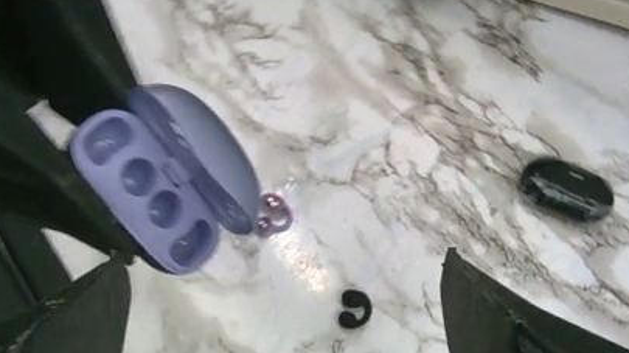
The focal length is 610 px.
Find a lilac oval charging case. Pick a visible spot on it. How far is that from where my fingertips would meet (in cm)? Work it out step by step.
Where the fingertips would meet: pixel (283, 277), depth: about 14.9 cm
Lilac oval charging case: pixel (165, 162), depth: about 20.9 cm
Forward = object depth - fingertip depth = 20.9 - 14.9 = 6.0 cm
Right of the fingertips: about -4.3 cm
Down from the fingertips: about -3.1 cm
Total distance = sqrt(forward^2 + right^2 + down^2) = sqrt(6.0^2 + (-4.3)^2 + (-3.1)^2) = 8.0 cm
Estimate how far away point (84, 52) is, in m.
0.20
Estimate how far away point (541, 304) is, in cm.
42.6
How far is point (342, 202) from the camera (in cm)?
44.7
